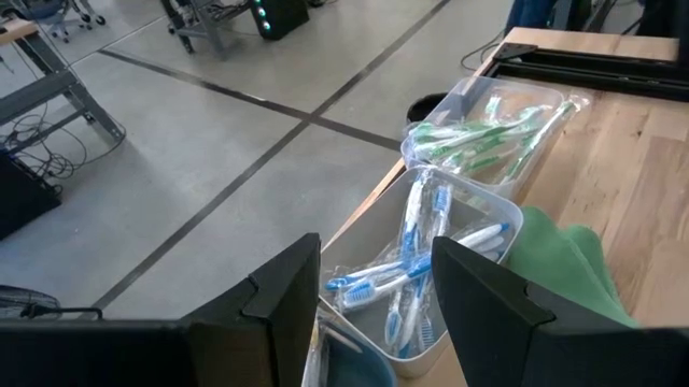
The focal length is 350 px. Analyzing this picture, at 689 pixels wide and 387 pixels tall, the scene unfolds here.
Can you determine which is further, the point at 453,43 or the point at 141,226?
the point at 453,43

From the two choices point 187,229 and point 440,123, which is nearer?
point 440,123

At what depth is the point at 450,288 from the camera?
91mm

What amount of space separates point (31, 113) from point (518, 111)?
3.234 m

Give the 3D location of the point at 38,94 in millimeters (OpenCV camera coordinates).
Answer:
(-2002, -665, 2238)

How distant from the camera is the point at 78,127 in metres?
2.805

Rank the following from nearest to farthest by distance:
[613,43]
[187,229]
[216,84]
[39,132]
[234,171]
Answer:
1. [613,43]
2. [187,229]
3. [234,171]
4. [39,132]
5. [216,84]

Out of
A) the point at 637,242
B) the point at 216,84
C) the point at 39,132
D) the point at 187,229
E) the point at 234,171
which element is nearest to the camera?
the point at 637,242

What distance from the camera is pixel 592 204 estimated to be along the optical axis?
0.423 meters

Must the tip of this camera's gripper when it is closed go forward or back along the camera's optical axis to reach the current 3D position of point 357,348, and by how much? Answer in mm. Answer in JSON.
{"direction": "forward", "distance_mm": 195}

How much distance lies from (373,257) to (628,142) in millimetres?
394

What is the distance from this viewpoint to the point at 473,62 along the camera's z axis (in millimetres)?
2327

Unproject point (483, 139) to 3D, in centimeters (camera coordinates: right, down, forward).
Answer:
(17.6, -7.3, 44.4)

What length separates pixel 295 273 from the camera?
0.078m

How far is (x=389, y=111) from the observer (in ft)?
7.080

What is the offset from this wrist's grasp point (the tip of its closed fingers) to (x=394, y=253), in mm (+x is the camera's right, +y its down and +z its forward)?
(41, 42, 263)

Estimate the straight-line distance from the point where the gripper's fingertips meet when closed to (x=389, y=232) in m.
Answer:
0.293

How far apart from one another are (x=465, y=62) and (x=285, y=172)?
4.694 feet

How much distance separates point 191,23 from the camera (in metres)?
3.562

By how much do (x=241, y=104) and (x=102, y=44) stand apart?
296.9cm

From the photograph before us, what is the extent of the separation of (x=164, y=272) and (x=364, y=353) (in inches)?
63.37

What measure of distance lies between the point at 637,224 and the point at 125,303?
1.820 m

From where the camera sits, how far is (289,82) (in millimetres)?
2716

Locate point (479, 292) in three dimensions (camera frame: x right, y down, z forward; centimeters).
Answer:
(2.9, 2.1, 7.6)

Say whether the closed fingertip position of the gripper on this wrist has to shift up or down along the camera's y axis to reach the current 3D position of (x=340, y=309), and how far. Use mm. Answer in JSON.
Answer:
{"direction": "down", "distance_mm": 84}

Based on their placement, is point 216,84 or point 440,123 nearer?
point 440,123

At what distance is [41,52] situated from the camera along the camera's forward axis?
7.342 feet
